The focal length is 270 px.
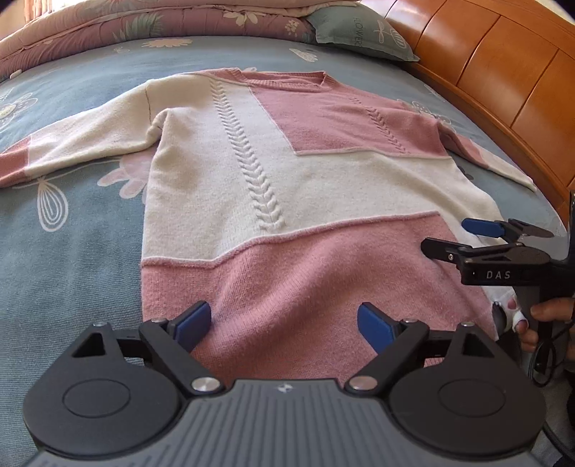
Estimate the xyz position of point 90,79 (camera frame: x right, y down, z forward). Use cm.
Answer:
(-38.0, -31.9, 34.5)

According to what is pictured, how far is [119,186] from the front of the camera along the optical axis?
0.205m

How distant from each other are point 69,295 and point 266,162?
0.678 ft

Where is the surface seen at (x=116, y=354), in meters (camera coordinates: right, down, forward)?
(-0.054, 0.036, 0.068)

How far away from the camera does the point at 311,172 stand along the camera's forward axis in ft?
0.847

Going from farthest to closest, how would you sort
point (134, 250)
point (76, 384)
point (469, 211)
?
point (469, 211) → point (134, 250) → point (76, 384)

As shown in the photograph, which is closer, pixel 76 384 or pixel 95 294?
pixel 76 384

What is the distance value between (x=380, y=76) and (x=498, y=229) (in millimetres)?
636

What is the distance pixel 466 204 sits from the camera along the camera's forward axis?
30.6cm

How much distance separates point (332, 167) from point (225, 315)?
0.617 feet

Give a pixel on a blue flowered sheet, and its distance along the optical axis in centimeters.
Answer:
[65,252], 15.6 centimeters

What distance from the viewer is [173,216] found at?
19.3cm

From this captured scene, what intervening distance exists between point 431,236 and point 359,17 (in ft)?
3.059

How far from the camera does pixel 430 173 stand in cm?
32.3

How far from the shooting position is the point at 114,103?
0.816 ft

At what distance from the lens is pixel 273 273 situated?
0.592 ft

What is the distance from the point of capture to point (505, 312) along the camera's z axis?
21.1cm

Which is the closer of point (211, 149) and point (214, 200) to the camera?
point (214, 200)
